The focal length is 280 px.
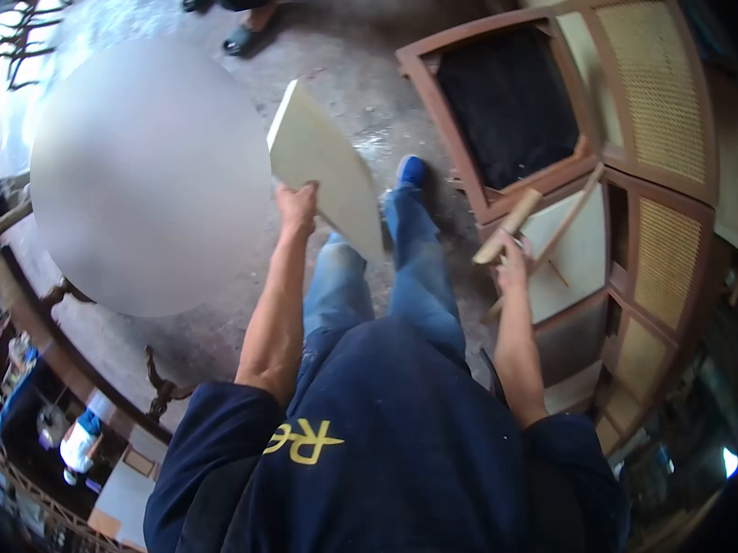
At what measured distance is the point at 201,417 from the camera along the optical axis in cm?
22.5

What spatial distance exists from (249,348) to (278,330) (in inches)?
1.94

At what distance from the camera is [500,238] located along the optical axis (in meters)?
0.551

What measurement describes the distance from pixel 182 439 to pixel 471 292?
1296mm

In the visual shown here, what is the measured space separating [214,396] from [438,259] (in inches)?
22.95

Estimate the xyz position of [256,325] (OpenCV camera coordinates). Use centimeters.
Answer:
(-15.9, 7.1, 38.0)

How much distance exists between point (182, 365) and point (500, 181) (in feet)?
7.731

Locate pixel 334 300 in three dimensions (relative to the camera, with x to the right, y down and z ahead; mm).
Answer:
(-74, 52, 611)

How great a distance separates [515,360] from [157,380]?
7.345 feet

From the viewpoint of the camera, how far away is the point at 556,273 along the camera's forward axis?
2.513 feet

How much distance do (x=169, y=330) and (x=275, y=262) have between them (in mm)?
1790

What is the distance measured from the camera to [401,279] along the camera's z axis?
670mm

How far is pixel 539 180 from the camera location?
2.004ft

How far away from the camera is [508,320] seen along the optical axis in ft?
1.486

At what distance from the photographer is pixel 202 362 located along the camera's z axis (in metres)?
1.768

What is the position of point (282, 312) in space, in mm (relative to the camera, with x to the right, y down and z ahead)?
(-123, 53, 394)

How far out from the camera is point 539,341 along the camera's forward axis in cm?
92.5

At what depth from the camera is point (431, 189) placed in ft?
3.610
